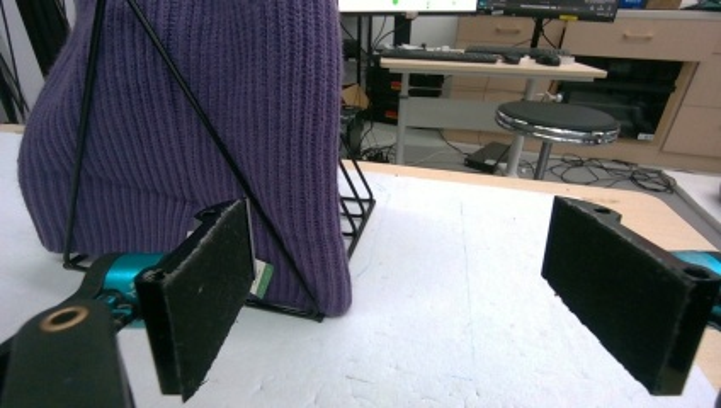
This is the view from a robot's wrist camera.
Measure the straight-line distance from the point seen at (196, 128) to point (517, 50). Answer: I get 173.2 centimeters.
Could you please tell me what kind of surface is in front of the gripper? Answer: A white tabletop.
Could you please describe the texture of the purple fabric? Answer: It has a ribbed knit texture with raised lines running along it.
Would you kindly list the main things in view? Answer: A purple knitted item, a black wire rack, black gripper fingers, a round stool, and a desk with keyboards and monitors are in view.
